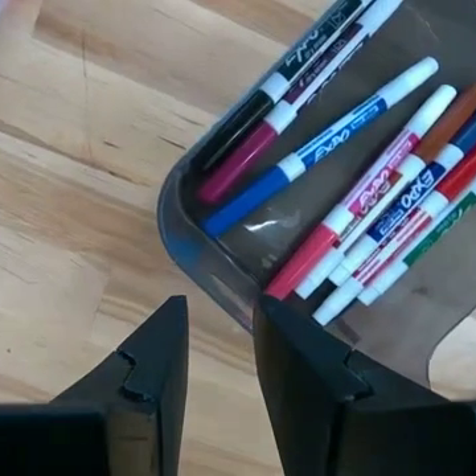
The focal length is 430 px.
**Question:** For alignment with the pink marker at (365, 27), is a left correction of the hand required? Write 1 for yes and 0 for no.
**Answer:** 0

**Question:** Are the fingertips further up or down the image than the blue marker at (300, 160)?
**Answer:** Down.

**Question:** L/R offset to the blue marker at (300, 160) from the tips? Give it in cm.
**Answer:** Right 4.6cm.

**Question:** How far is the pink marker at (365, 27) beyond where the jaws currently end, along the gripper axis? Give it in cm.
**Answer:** Approx. 12.3cm.

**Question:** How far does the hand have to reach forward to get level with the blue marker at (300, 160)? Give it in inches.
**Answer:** Approx. 4.4in.

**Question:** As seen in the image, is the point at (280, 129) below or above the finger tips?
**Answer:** Above.

